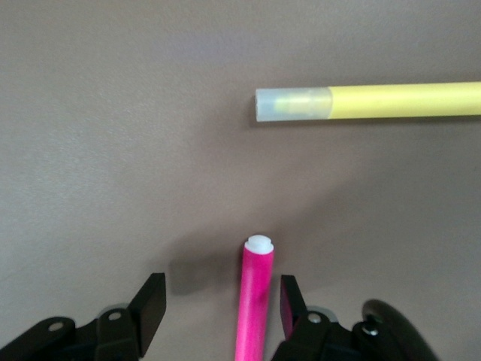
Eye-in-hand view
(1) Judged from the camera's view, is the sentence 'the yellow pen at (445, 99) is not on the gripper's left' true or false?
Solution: true
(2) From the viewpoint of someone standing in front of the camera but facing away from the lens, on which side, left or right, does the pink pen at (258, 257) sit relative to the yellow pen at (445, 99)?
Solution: left
